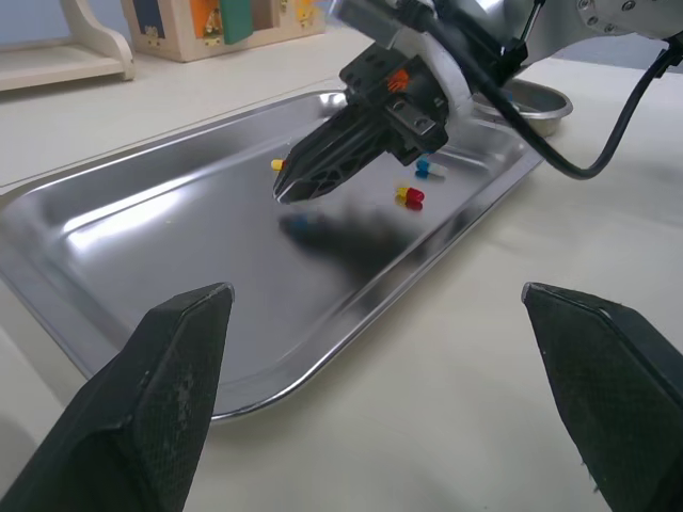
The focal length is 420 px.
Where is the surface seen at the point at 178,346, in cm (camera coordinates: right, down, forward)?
(-2.8, 1.5, 6.9)

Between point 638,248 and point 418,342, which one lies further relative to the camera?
point 638,248

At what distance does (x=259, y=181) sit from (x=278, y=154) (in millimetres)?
48

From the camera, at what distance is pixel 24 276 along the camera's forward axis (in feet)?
0.56

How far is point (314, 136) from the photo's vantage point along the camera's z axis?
237 millimetres

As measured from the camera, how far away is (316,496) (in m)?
0.12

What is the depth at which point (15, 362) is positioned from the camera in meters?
0.16

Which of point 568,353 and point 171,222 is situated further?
point 171,222

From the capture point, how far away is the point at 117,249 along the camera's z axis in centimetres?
22.1

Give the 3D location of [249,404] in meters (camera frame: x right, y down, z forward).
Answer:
(-0.027, 0.042, 0.120)

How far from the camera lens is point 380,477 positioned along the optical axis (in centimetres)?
12.9

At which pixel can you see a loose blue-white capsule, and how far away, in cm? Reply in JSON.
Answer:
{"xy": [431, 168], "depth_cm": 29.7}

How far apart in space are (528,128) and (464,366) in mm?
121

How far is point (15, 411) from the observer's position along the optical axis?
14.6cm

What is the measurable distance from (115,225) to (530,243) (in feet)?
0.78

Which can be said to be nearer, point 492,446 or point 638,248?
point 492,446

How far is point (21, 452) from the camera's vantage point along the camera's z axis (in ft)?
0.44

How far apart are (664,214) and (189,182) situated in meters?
0.31
